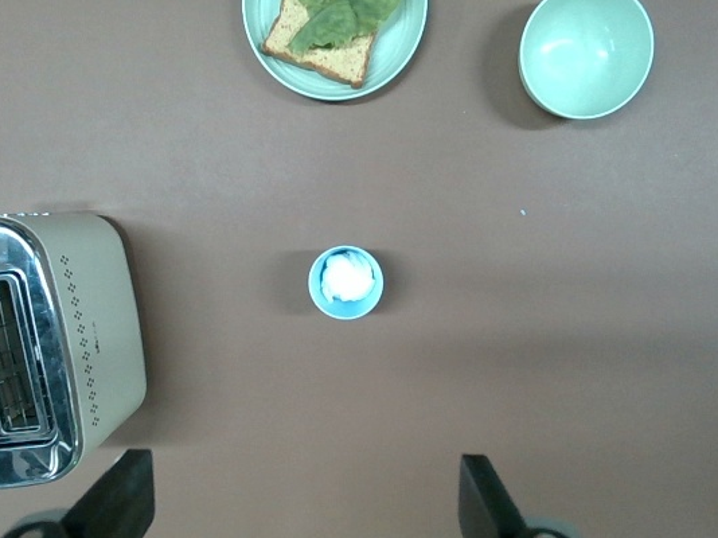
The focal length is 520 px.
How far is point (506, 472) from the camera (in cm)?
65.3
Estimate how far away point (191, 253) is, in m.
0.623
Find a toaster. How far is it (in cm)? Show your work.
Location: (35, 283)
Edge pixels: (8, 214), (44, 482)
Apparent size = sqrt((44 - 8)**2 + (482 - 214)**2) = 270 px
Physical size ~ 25.3 cm
Depth = focal length * physical size / apparent size = 520 * 25.3 / 270 = 48.7 cm
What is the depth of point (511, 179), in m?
0.599
